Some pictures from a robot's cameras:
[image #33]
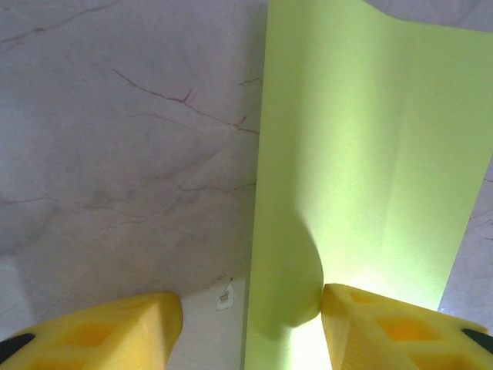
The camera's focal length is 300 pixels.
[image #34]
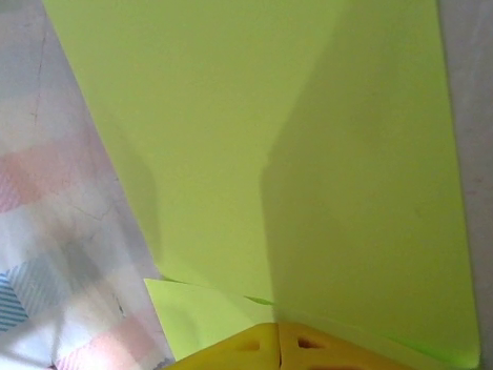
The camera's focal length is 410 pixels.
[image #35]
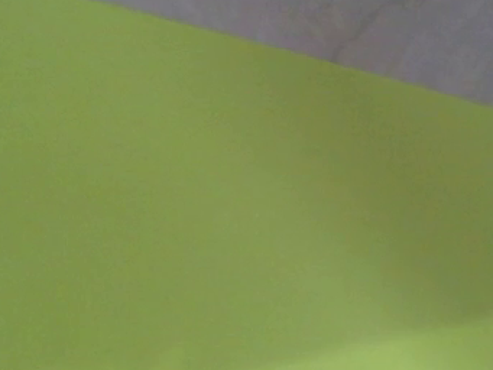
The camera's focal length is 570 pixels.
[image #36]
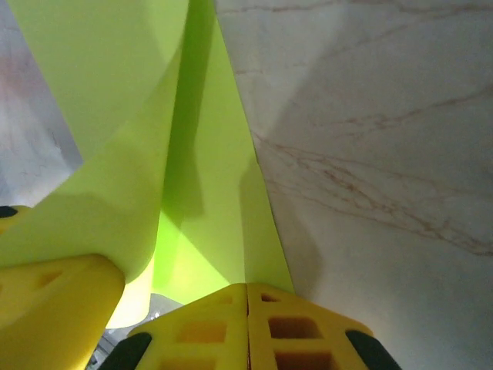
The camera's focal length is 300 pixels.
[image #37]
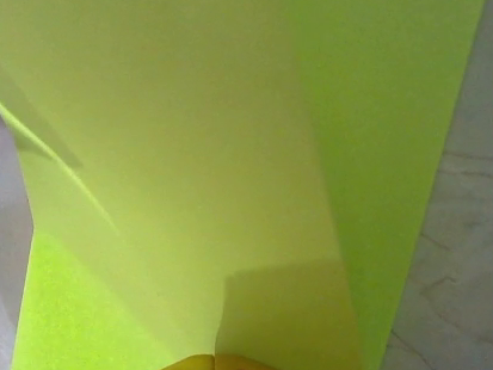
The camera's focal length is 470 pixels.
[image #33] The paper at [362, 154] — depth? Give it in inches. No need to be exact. about 3 inches
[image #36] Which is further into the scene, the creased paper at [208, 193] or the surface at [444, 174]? the creased paper at [208, 193]
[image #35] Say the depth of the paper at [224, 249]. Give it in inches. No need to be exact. about 5 inches
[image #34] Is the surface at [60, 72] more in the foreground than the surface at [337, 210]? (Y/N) N
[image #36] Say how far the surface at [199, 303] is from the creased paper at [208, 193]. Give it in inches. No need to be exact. about 1 inch
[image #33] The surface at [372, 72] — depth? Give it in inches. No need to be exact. about 3 inches
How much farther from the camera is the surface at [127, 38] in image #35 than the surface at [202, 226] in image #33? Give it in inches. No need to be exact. 2 inches
